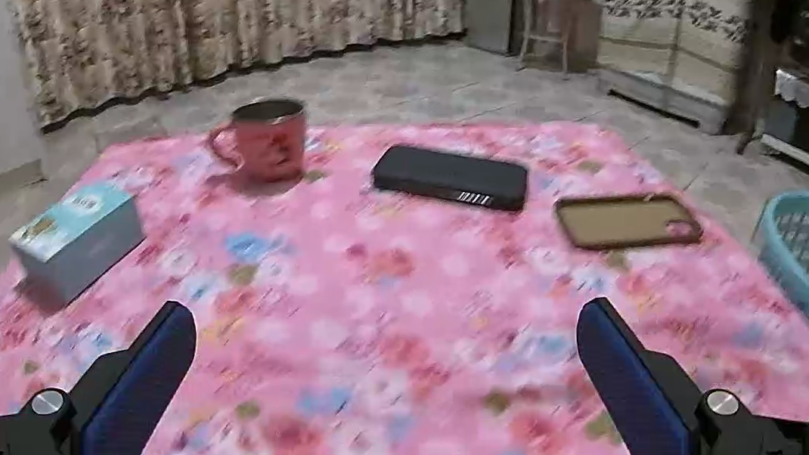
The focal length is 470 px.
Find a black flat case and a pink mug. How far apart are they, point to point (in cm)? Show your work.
Black flat case: at (448, 178), depth ≈ 45.9 cm
Pink mug: at (267, 140), depth ≈ 45.1 cm
Offset in the image plane ≈ 18.2 cm
Depth offset = 45.9 - 45.1 = 0.8 cm
Total distance = √(offset in the image plane² + depth offset²) = √(18.2² + 0.8²) = 18.2 cm
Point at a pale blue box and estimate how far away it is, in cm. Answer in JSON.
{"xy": [78, 242], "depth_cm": 31.1}
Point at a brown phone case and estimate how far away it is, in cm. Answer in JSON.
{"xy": [630, 221], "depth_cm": 40.5}
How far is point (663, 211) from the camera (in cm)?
42.1
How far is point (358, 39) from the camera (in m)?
2.857
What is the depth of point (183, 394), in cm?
24.5
